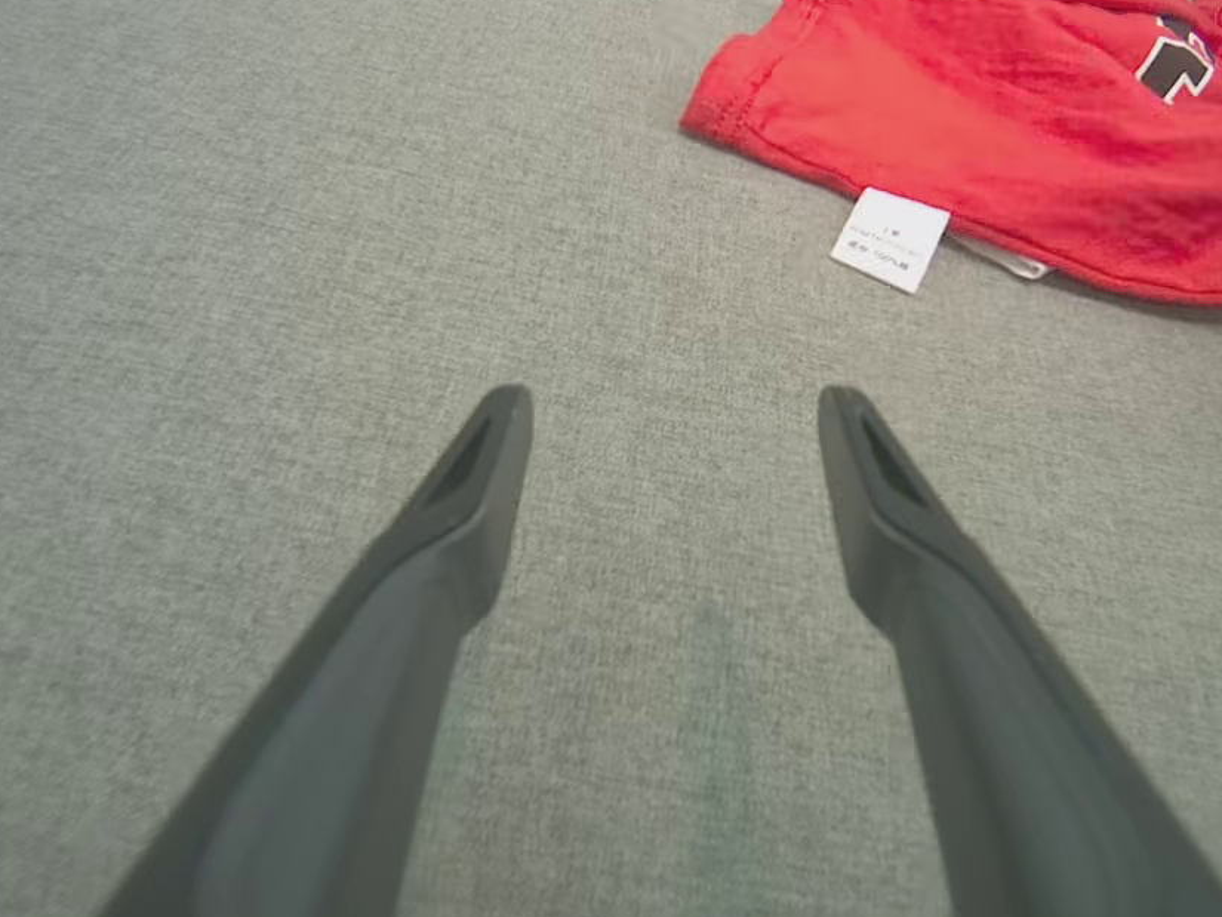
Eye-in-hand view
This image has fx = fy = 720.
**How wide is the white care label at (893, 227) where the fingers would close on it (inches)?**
1.0

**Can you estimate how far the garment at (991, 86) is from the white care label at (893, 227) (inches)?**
3.1

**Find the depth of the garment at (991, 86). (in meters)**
0.241

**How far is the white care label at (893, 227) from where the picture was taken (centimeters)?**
20.7

